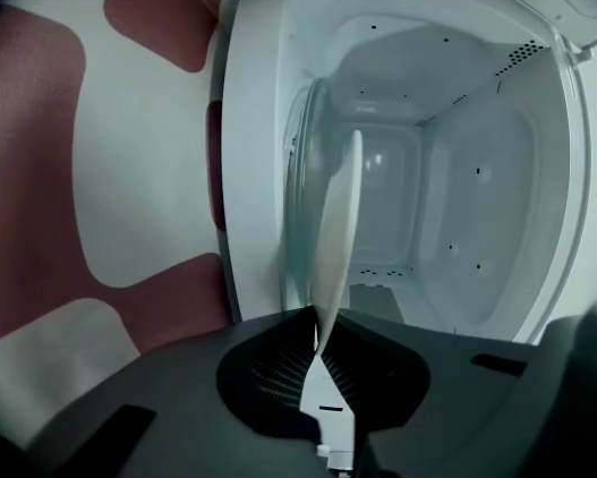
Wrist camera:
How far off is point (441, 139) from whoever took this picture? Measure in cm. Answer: Point (441, 139) lies at roughly 18.2 cm from the camera.
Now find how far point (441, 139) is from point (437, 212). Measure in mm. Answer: Point (437, 212) and point (441, 139) sit about 115 mm from each other.
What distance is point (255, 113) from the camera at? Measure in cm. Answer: From where the picture was taken, point (255, 113) is about 6.5 cm away.
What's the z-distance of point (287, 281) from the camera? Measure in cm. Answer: The depth of point (287, 281) is 10.2 cm.
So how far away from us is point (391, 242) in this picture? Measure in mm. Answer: The estimated depth of point (391, 242) from the camera is 305 mm.
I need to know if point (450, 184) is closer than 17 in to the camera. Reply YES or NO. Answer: YES
